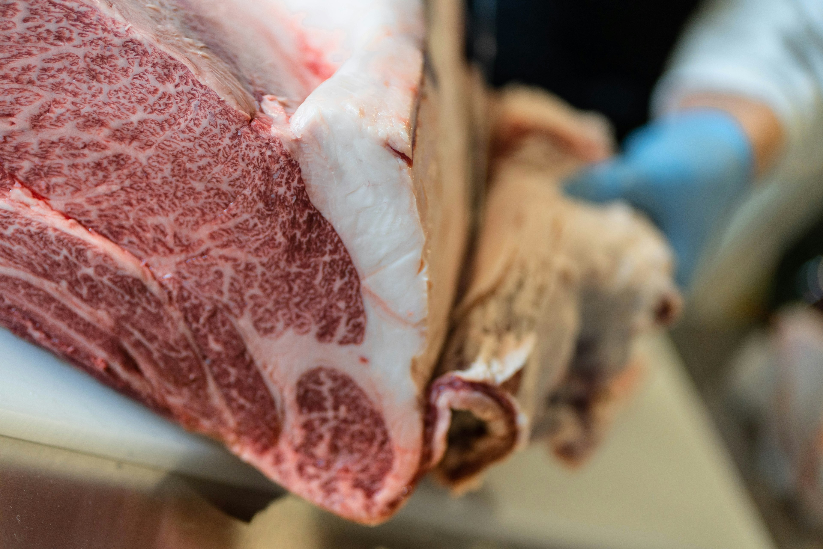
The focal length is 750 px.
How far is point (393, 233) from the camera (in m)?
0.269
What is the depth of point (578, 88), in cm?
72.2
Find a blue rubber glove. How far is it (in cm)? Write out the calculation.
Position in the image: (677, 178)
Edge pixels: (567, 193), (753, 155)
Span in pixels = √((753 − 567)² + (193 − 155)²) = 190 px
True span ≈ 15.0 cm
Distance = focal length × true span / span in pixels = 750 × 15.0 / 190 = 59.2 cm
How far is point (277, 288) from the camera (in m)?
0.284
